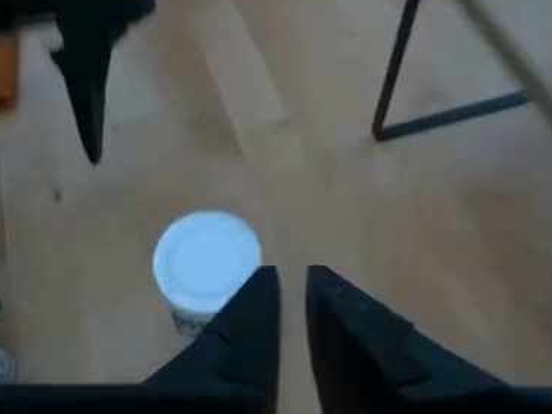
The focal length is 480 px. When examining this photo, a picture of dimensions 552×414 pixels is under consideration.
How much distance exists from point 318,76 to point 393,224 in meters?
0.140

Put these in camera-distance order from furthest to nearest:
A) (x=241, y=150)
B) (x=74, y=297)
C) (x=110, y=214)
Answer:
(x=241, y=150)
(x=110, y=214)
(x=74, y=297)

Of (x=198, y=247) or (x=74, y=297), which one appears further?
(x=74, y=297)

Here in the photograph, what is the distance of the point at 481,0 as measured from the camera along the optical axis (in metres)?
0.218

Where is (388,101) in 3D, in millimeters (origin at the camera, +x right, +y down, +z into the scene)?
(75, -71, 330)

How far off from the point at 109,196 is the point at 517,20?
0.261 metres

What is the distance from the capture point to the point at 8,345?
27.9 cm

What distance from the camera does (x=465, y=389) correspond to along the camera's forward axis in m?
0.058

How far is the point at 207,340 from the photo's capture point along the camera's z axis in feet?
0.227

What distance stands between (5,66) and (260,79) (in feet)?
0.677

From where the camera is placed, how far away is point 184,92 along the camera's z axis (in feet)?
1.239

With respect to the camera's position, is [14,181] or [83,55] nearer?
[83,55]

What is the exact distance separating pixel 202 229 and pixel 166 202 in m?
0.135

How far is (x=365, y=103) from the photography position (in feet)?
1.239

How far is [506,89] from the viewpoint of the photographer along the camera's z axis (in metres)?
0.389

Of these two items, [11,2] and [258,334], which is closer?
[258,334]

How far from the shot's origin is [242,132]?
1.183 feet

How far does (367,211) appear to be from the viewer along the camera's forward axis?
0.332 meters

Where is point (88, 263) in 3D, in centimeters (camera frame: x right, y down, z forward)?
(-12.2, 3.7, 30.6)

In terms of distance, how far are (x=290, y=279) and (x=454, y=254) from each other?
0.108 metres

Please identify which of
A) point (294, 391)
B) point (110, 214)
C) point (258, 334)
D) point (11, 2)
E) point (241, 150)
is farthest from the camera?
point (241, 150)

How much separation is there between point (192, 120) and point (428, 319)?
21.6 cm

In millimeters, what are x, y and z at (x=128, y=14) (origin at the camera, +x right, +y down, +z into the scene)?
(-70, -92, 223)
